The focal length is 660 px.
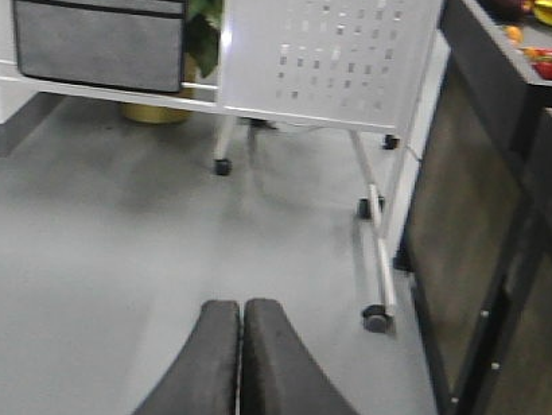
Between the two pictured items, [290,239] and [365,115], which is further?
[290,239]

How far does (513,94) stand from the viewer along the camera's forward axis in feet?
3.240

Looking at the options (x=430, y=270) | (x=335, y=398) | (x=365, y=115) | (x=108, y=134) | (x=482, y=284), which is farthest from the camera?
(x=108, y=134)

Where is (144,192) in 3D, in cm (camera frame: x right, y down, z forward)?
(-40.4, -4.8, 203.3)

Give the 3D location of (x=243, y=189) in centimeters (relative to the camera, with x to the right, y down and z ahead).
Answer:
(-10.6, -5.9, 211.9)

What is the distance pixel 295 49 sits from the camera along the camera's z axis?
60.84 inches

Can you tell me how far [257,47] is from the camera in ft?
5.078

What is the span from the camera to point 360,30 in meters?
1.513

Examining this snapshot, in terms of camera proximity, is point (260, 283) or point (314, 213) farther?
point (314, 213)

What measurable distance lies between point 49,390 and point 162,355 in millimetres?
242

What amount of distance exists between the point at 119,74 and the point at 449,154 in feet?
2.574

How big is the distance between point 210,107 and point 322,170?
752mm

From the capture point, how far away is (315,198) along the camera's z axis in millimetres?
2115

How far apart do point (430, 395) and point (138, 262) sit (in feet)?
2.559

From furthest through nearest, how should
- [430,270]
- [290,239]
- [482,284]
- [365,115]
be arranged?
[290,239], [365,115], [430,270], [482,284]

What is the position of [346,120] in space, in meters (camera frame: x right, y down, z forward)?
(0.172, -0.213, 1.629)

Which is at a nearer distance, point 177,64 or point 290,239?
point 177,64

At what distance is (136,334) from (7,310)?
0.305 m

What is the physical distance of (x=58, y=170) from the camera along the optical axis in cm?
208.0

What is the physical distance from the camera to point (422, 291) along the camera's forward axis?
155.2 cm

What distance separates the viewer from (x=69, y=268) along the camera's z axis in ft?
5.471

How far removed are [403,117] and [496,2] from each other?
12.76 inches

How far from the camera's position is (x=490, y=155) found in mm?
1199
